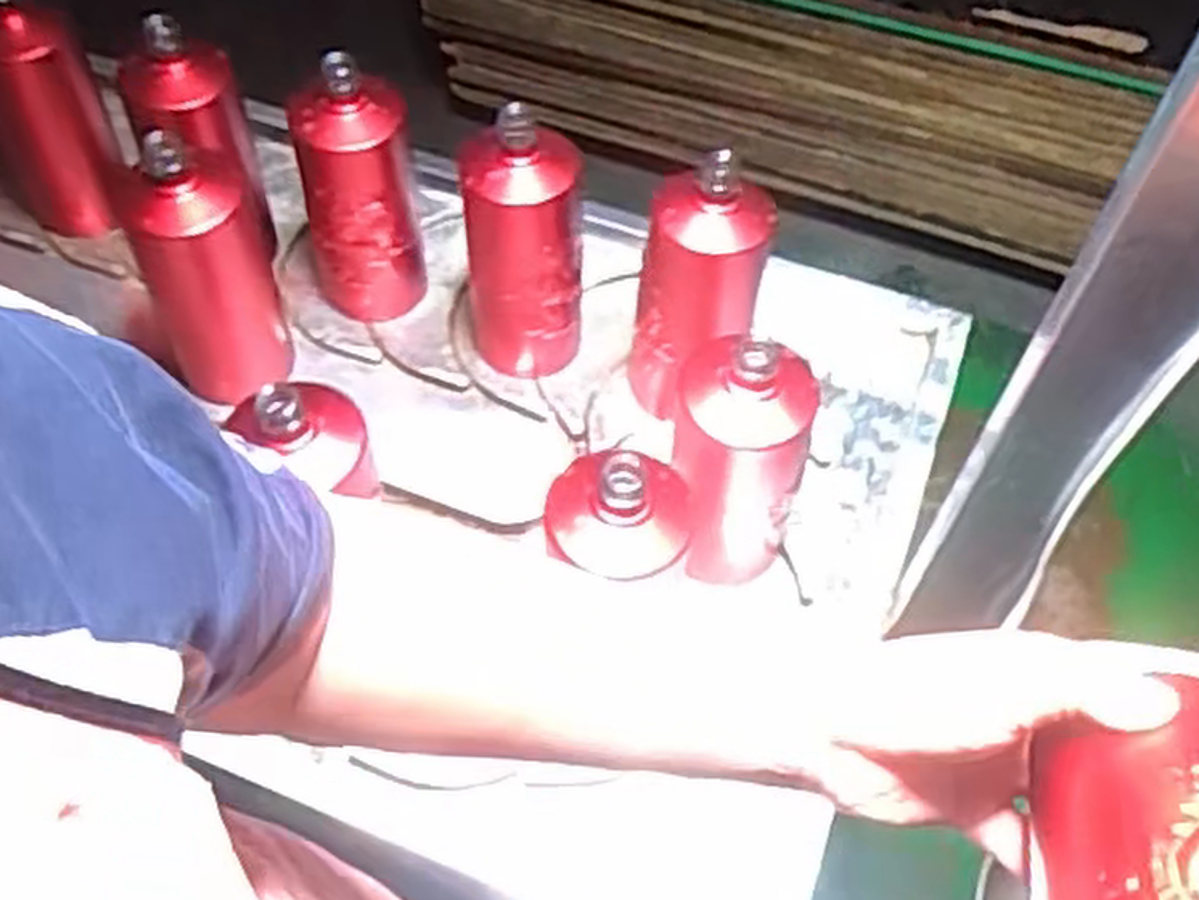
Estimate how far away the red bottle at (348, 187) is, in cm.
89.3
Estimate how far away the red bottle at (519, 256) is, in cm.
87.3
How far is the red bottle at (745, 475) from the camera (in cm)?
76.7
